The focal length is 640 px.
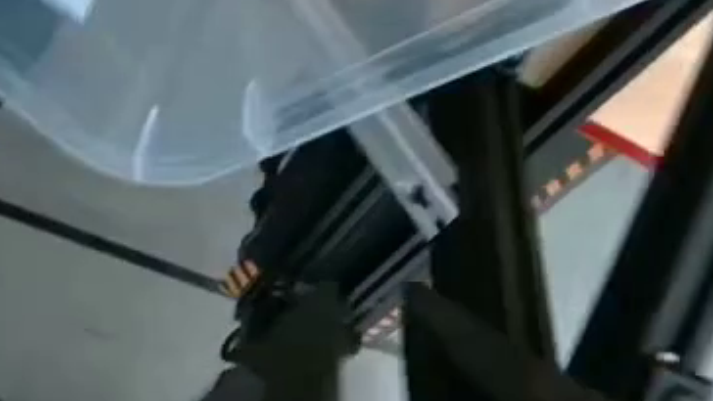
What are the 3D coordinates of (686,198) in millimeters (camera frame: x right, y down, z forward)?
(83, 0, 165)

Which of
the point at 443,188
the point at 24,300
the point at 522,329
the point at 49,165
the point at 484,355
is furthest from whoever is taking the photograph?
the point at 24,300

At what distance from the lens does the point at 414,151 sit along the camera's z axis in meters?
0.275

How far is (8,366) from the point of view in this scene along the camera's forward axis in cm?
211.0

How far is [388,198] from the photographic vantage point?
38.1 centimetres

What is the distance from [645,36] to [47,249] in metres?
1.659

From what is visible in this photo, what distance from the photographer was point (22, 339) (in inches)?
77.84

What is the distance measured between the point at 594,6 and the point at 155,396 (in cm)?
229.8

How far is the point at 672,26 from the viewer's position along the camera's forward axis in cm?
29.0

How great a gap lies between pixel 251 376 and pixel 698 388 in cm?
13.4

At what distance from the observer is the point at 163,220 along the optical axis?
1.552 m

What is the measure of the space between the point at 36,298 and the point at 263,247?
163.6 centimetres

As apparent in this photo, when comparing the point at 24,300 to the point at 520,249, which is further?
the point at 24,300

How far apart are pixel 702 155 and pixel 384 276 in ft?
0.916

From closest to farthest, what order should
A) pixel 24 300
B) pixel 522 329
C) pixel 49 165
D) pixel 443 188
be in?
pixel 522 329, pixel 443 188, pixel 49 165, pixel 24 300

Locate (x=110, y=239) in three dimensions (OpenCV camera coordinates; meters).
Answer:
(-0.643, 0.103, 1.616)

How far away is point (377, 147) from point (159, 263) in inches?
59.15

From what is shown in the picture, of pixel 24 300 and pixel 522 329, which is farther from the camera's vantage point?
pixel 24 300

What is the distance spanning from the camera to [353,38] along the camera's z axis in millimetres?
313

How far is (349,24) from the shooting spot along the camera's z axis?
31.3 cm

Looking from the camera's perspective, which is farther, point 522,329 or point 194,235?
point 194,235

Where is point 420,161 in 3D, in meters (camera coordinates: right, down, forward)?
(0.026, -0.016, 0.270)

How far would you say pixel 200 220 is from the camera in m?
1.544
